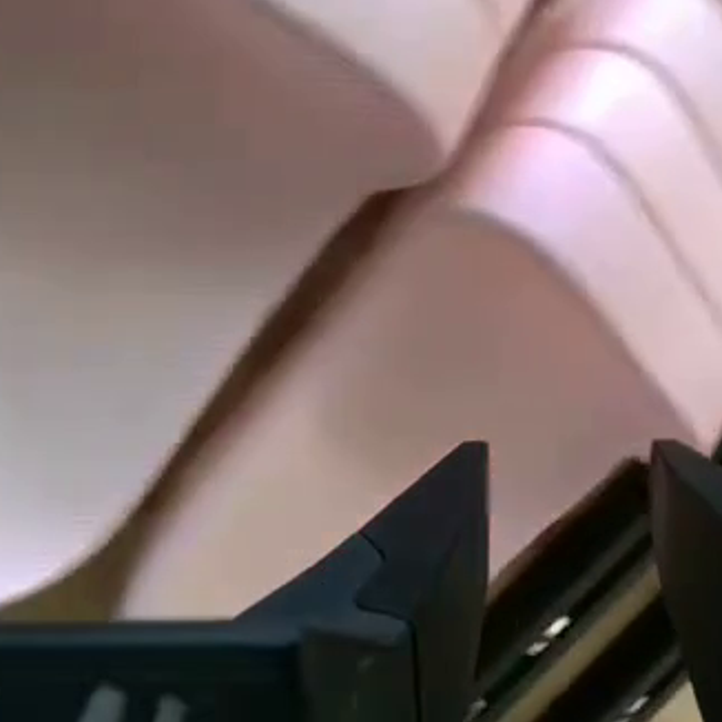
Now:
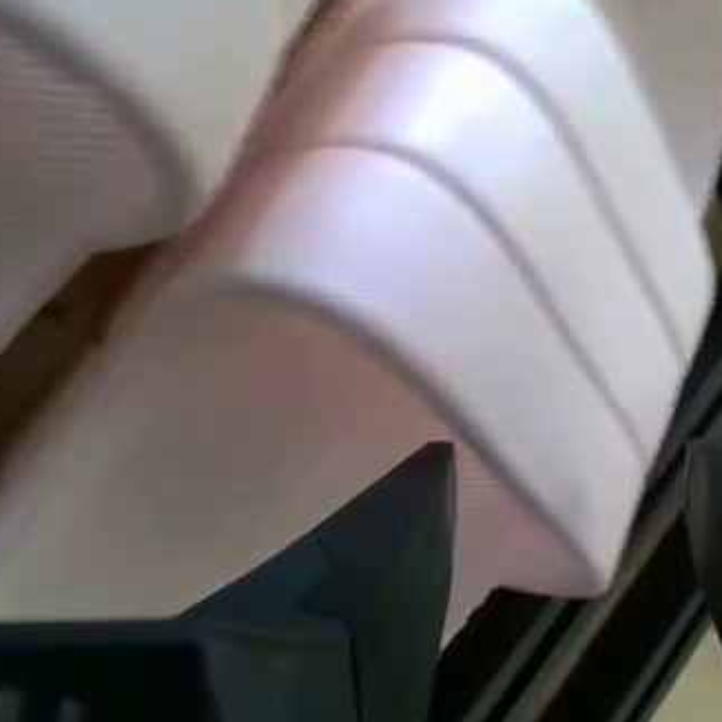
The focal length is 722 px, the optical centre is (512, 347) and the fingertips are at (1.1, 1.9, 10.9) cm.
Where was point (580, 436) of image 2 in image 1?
[689, 341]
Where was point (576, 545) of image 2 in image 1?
[682, 426]
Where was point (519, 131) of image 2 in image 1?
[653, 116]
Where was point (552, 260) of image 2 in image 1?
[673, 208]
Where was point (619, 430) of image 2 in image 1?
out of view
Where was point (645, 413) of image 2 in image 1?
out of view
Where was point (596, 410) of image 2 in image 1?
[707, 325]
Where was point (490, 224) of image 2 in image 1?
[627, 182]
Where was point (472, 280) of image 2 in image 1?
[612, 221]
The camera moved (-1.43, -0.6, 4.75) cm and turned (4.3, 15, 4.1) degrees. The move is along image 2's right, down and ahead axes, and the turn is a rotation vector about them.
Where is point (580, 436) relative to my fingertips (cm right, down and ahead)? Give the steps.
In image 1: (689, 341)
Lens distortion: small
With the camera's turn undone = (689, 341) rotated by (-4.3, -15, -4.1) degrees = (498, 389)
Disparity in x = 498 - 580 = -82 px
Pixels from centre = 498 - 512 = -14 px
Depth = (focal length * move right - pixels from centre * move ahead) / disparity = (722 * (-1.43) - (-14) * 4.75) / (-82) = (-1032.46 - (-66.5)) / (-82) = -965.96 / (-82) = 11.8 cm
Right of the camera = (x - centre x) * depth / focal length = (580 - 512) * 11.8 / 722 = 1.1 cm
Down from the camera = (y - centre y) * depth / focal length = (436 - 347) * 11.8 / 722 = 1.5 cm
Offset = (right, down, depth) - fingertips = (1.1, 1.5, 11.8) - (1.1, 1.9, 10.9) = (0.0, -0.4, 0.9) cm
If I closed now, would that point be between the fingertips? maybe
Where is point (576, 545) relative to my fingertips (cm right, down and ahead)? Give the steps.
In image 1: (682, 426)
Lens distortion: small
With the camera's turn undone = (682, 426) rotated by (-4.3, -15, -4.1) degrees = (498, 473)
Disparity in x = 498 - 576 = -78 px
Pixels from centre = 498 - 512 = -14 px
Depth = (focal length * move right - pixels from centre * move ahead) / disparity = (722 * (-1.43) - (-14) * 4.75) / (-78) = (-1032.46 - (-66.5)) / (-78) = -965.96 / (-78) = 12.4 cm
Right of the camera = (x - centre x) * depth / focal length = (576 - 512) * 12.4 / 722 = 1.1 cm
Down from the camera = (y - centre y) * depth / focal length = (545 - 347) * 12.4 / 722 = 3.4 cm
Offset = (right, down, depth) - fingertips = (1.1, 3.4, 12.4) - (1.1, 1.9, 10.9) = (0.0, 1.5, 1.5) cm
If I closed now, would that point be between the fingertips? no
